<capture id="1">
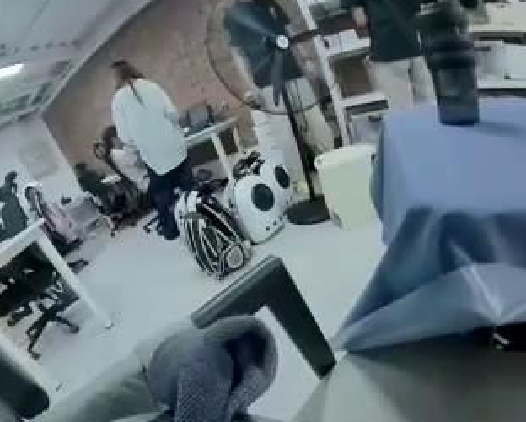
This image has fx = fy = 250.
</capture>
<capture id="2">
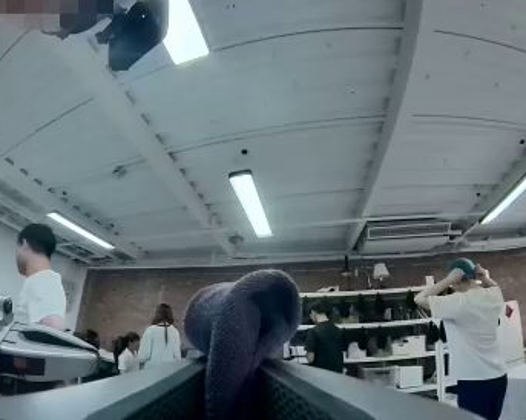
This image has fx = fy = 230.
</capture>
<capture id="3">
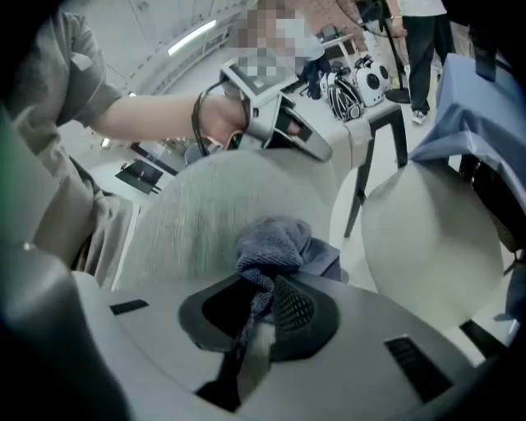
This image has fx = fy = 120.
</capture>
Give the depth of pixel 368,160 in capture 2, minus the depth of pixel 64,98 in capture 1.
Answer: -1.31 m
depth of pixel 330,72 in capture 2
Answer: about 1.55 m
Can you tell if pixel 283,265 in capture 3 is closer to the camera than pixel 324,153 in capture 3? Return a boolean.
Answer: true
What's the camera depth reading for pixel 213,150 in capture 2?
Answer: about 2.18 m
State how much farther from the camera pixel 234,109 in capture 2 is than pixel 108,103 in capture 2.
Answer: about 0.37 m
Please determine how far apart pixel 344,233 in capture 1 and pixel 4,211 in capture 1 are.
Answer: about 2.38 m
